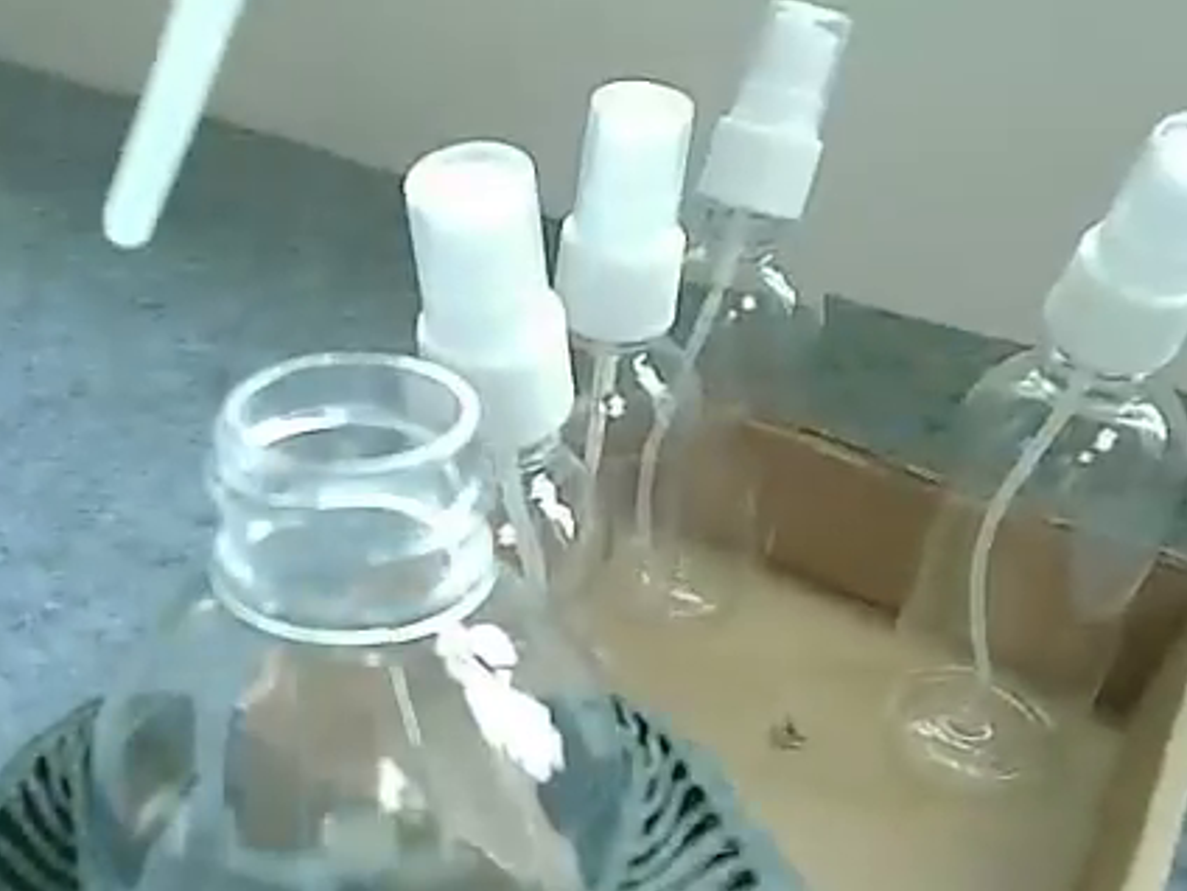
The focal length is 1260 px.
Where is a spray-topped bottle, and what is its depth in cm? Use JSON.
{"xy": [751, 326], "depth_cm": 27.3}
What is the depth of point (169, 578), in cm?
32.5
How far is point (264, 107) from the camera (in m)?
0.581
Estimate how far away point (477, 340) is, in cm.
17.7
